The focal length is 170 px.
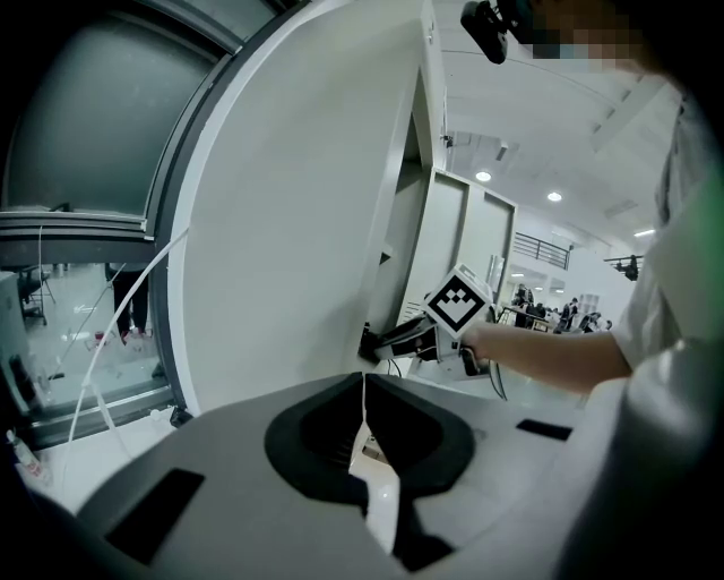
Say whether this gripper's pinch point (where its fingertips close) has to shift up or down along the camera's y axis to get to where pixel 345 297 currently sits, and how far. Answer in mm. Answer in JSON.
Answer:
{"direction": "up", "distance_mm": 48}

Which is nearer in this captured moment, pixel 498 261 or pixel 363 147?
pixel 363 147

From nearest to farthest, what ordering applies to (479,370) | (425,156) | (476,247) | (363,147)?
(363,147) → (479,370) → (425,156) → (476,247)

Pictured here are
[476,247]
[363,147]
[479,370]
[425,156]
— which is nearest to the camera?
[363,147]

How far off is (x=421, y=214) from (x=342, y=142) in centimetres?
29.4

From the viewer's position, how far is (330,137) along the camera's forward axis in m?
0.106

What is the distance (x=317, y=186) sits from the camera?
112 millimetres

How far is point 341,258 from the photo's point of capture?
0.361ft

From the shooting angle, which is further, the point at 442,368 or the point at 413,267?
the point at 413,267

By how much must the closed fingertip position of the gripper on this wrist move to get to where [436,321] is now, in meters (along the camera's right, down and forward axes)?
(0.084, -0.014, 0.093)

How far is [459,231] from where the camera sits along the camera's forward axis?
352mm

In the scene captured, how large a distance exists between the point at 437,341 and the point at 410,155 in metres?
0.401

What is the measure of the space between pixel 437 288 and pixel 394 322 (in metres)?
0.212

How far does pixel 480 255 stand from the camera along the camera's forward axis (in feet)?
1.183

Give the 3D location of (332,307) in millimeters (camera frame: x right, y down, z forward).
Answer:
(-21, 12, 115)

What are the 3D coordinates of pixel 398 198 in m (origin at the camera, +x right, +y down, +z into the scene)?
(0.086, -0.218, 0.377)

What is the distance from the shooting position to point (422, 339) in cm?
22.9

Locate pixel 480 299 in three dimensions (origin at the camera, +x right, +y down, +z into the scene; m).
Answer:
(0.138, 0.012, 0.177)

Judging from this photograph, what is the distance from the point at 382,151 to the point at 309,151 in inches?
2.40

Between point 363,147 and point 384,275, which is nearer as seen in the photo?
point 363,147

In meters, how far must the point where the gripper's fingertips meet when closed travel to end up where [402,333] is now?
0.177

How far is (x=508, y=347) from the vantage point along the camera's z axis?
0.195 metres

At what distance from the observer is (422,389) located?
0.275 ft

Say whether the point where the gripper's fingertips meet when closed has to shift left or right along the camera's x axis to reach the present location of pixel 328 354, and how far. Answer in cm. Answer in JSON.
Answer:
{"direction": "left", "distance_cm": 3.3}

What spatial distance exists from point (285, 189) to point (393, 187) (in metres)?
0.085

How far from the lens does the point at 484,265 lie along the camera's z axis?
1.198 feet

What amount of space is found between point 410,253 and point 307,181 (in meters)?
0.300
